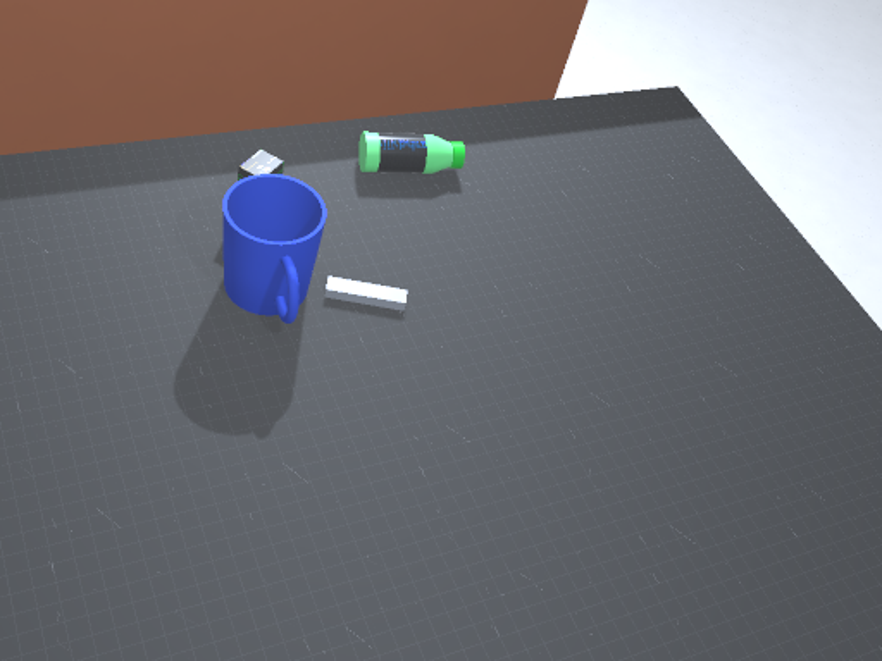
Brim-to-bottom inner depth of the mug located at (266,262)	0.094 m
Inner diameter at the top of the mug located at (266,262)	0.086 m
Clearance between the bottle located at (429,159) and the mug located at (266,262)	0.155 m
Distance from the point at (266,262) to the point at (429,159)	0.290 m
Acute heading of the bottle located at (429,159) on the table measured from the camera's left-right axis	11°
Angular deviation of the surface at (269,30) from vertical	0°
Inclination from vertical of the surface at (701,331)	90°
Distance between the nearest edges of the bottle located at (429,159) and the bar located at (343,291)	0.167 m
